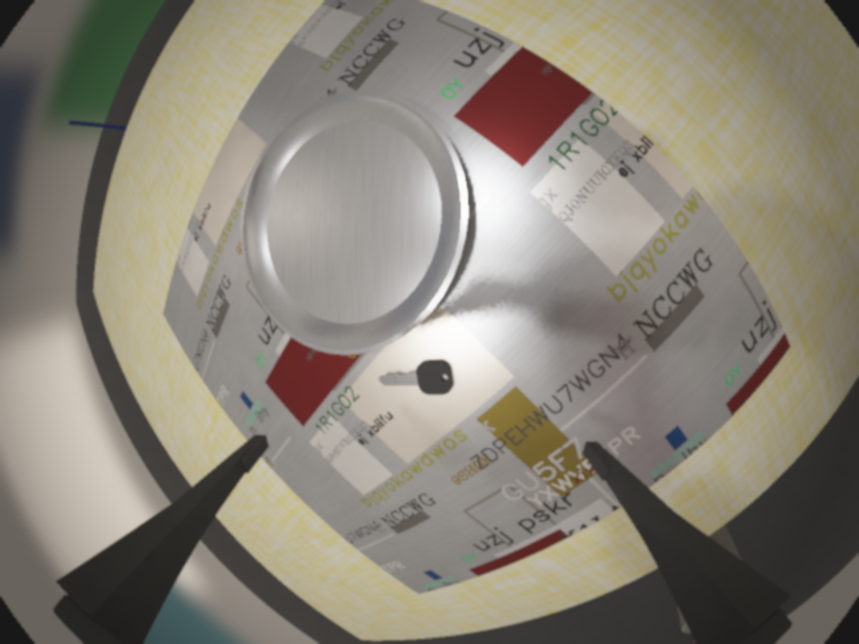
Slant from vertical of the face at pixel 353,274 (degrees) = 90
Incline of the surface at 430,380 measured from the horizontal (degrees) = 0
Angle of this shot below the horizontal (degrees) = 69
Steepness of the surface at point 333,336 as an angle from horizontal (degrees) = 36
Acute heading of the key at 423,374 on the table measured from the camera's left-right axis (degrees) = 9
